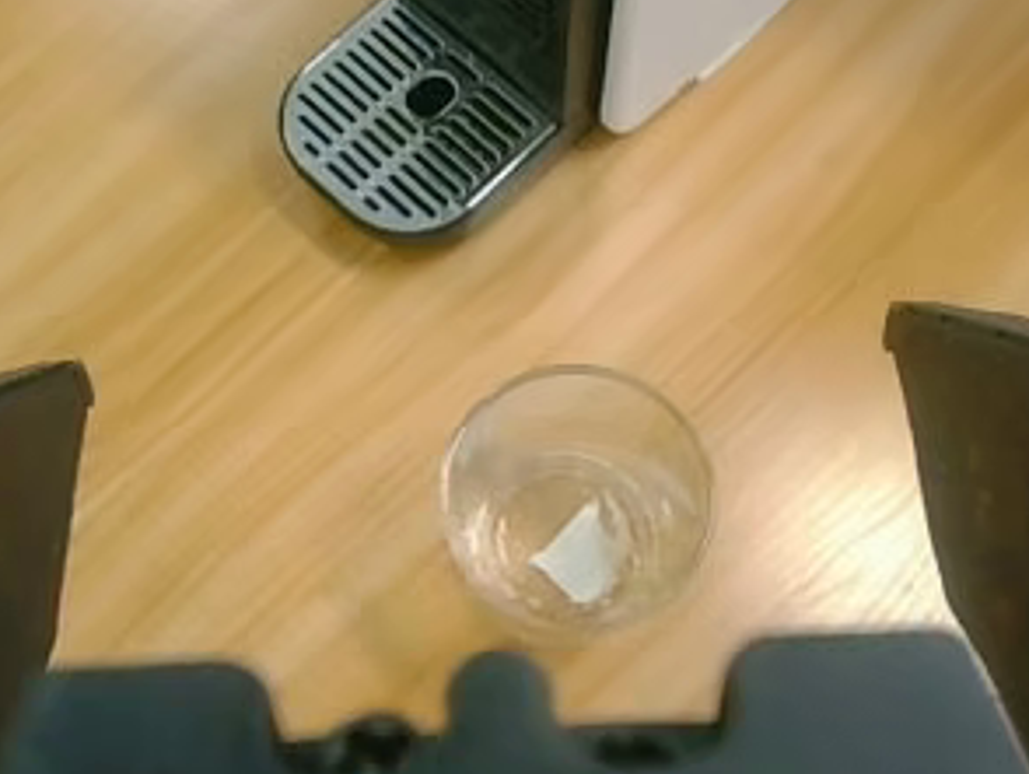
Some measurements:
the perforated drip grate @ (400, 124) range from camera = 366 mm
the perforated drip grate @ (400, 124) width = 84 mm
